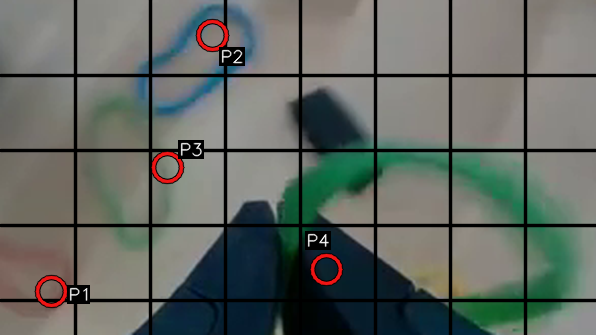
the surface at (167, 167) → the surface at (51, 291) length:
0.079 metres.
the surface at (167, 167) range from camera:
0.318 metres.
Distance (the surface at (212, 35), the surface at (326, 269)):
0.277 metres.
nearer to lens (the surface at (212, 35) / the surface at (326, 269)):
The surface at (326, 269).
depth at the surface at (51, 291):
0.293 metres.
